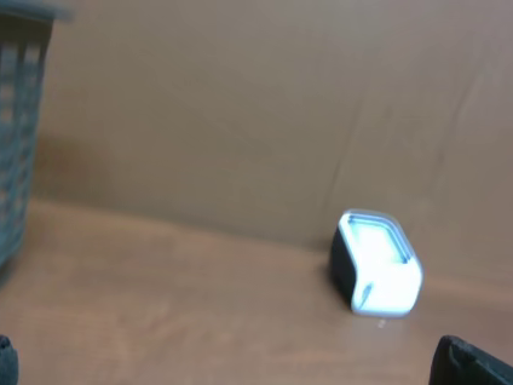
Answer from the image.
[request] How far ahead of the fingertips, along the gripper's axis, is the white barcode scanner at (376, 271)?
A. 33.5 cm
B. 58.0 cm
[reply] A. 33.5 cm
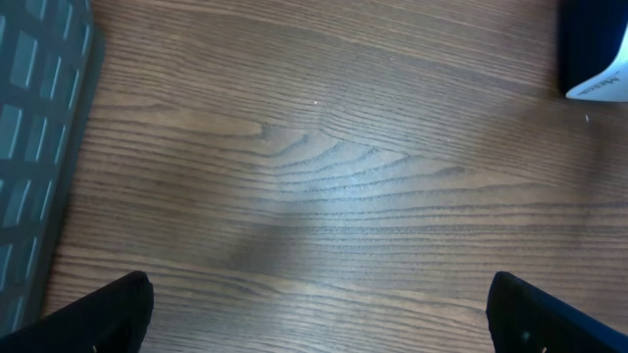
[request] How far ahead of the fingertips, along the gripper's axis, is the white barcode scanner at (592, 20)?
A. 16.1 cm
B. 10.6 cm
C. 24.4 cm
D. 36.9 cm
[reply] C. 24.4 cm
